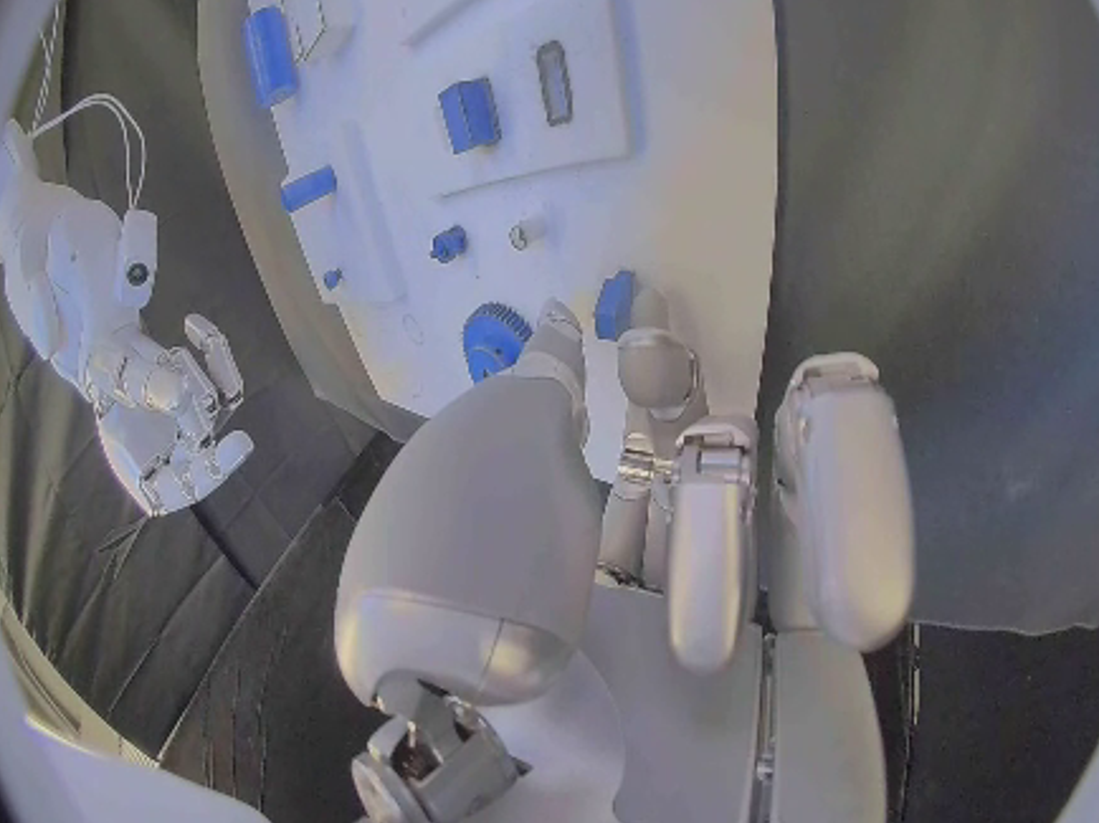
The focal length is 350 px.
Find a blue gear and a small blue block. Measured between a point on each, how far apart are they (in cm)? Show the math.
Blue gear: pixel (492, 338), depth ≈ 19.2 cm
Small blue block: pixel (472, 117), depth ≈ 11.9 cm
Difference in the image plane ≈ 6.4 cm
Depth difference = 19.2 - 11.9 = 7.3 cm
Total distance = √(difference in the image plane² + depth difference²) = √(6.4² + 7.3²) = 9.7 cm
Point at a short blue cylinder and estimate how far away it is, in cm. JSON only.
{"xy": [295, 193], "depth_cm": 16.7}
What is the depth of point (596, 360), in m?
0.184
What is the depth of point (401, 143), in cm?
16.1
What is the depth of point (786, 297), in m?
0.127
